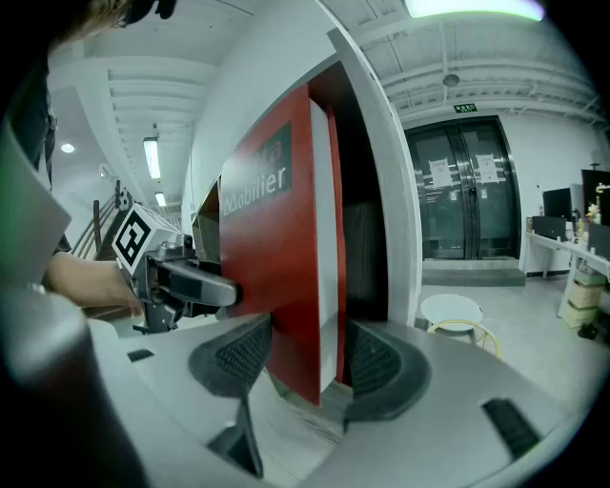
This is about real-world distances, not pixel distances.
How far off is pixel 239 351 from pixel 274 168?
0.124m

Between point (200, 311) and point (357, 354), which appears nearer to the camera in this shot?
point (357, 354)

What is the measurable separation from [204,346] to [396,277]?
10.1 centimetres

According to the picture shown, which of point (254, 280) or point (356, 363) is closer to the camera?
point (356, 363)

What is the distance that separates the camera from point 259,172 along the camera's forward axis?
11.2 cm

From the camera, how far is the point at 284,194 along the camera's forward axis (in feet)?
0.318

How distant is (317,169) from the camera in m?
0.083

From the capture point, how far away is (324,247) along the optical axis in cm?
8.6

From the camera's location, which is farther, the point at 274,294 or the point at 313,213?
the point at 274,294

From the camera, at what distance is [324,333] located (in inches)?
3.42

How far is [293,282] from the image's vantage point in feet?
0.314

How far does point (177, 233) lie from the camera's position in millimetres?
170

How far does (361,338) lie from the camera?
7.7 cm

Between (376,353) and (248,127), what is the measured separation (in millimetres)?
585

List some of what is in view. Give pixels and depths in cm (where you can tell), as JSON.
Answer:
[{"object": "book", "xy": [271, 257], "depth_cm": 10.7}, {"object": "round white stool", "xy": [453, 311]}]

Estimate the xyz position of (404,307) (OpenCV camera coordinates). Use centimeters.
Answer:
(5.5, 3.6, 6.9)

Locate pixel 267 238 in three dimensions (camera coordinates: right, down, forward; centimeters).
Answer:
(-3.1, -0.4, 10.9)

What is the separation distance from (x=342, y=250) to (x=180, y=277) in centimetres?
16.0
